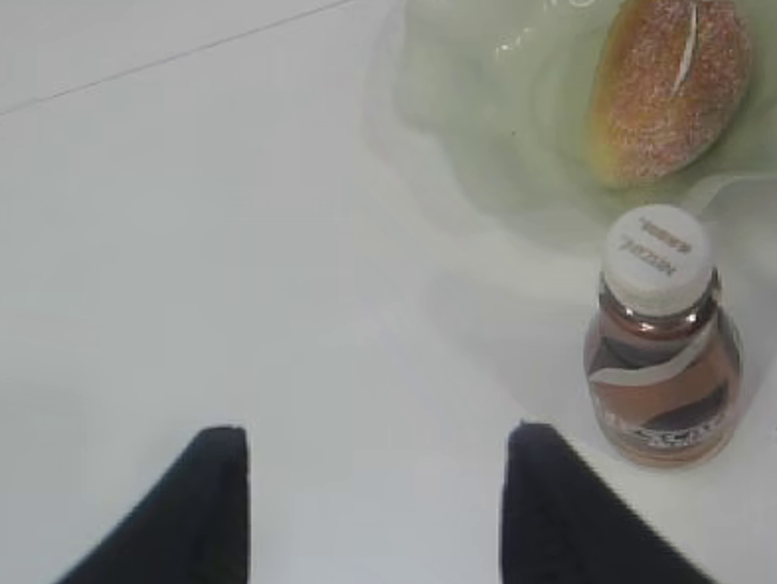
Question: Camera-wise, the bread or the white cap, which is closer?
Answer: the white cap

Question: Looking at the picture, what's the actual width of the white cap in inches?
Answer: 1.2 in

